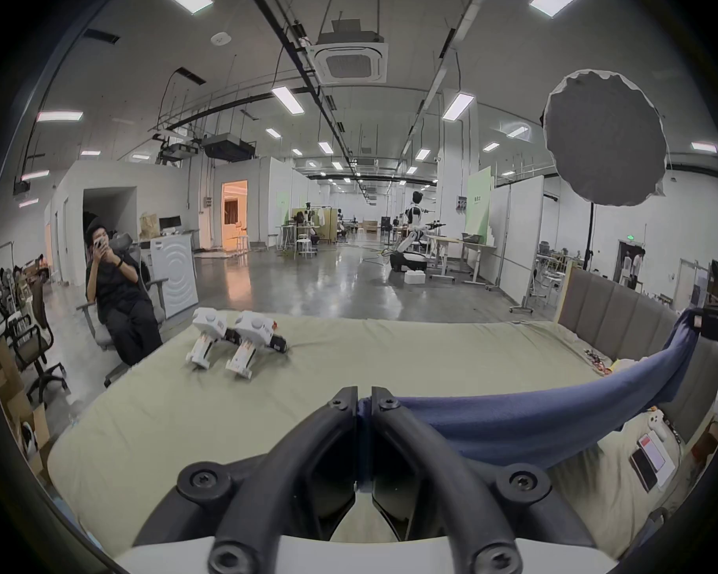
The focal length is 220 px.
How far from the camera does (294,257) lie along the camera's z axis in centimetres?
530.3

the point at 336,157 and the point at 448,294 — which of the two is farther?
the point at 336,157

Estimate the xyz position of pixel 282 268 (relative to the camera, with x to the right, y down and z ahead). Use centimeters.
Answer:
(-147.7, -36.1, 414.5)

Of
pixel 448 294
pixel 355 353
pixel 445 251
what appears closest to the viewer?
pixel 355 353

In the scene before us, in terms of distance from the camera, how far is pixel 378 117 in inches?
222.91

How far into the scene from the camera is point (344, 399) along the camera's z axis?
0.090 metres

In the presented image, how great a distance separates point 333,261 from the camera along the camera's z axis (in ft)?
15.687

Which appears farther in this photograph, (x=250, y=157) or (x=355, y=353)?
(x=250, y=157)

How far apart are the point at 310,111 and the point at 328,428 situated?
7215mm

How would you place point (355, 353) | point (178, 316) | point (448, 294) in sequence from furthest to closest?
point (448, 294), point (178, 316), point (355, 353)

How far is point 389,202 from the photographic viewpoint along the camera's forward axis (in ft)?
22.358

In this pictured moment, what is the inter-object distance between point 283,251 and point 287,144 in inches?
152.19

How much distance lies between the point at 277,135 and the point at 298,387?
300.24 inches

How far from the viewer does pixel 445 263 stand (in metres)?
3.849

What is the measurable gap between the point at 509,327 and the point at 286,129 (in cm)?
770.6

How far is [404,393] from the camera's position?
577mm

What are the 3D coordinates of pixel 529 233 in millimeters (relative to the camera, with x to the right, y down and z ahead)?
(2203, -719, 2296)

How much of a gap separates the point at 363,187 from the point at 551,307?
6.189 metres

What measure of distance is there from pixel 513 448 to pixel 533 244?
301.4 centimetres

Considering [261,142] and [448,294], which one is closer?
[448,294]

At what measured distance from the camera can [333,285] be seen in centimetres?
324.1

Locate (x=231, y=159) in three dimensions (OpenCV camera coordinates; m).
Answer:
(-3.992, -3.989, 5.509)

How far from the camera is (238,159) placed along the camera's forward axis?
567.5 cm
